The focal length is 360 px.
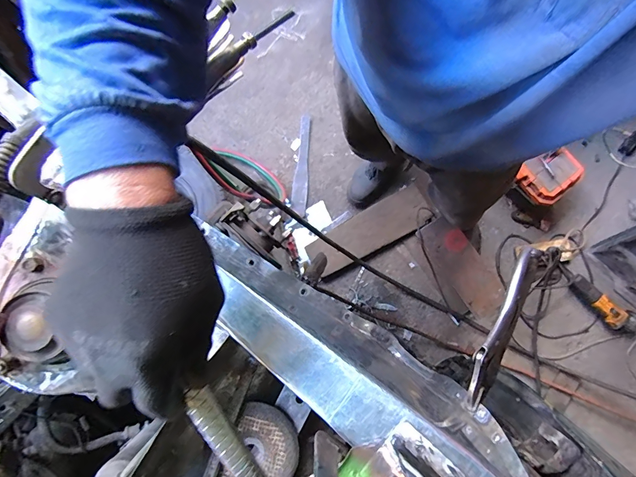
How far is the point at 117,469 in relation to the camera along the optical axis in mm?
454

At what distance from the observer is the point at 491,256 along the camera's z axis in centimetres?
129.7

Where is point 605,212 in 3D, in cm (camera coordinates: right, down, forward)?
(111.8, -9.9, 128.5)

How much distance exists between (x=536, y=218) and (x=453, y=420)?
46.86 inches

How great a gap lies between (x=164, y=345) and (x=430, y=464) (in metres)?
0.229

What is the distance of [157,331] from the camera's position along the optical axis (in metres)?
0.222

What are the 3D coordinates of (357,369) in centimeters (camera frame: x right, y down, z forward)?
(3.6, 11.4, 31.3)

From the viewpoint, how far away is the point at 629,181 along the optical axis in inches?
50.77

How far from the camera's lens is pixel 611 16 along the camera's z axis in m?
0.206

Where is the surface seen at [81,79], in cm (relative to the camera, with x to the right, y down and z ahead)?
(-13.6, -9.3, 22.8)

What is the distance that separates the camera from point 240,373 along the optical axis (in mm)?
390

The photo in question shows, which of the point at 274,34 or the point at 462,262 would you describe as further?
the point at 274,34

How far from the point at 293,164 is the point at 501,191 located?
0.920m

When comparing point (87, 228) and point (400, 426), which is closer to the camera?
point (87, 228)

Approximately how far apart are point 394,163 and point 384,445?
980 mm

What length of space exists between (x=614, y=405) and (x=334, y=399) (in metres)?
1.400

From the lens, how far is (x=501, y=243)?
1.304m

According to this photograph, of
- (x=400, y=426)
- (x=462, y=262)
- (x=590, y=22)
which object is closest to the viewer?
(x=590, y=22)

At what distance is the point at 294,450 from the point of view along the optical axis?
1.210 feet

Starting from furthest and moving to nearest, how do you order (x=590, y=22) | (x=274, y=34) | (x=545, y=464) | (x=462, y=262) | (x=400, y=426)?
1. (x=274, y=34)
2. (x=462, y=262)
3. (x=545, y=464)
4. (x=400, y=426)
5. (x=590, y=22)

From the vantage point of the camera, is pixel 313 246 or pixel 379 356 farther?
pixel 313 246

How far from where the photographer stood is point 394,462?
0.909 feet

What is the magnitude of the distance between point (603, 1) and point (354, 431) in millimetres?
357
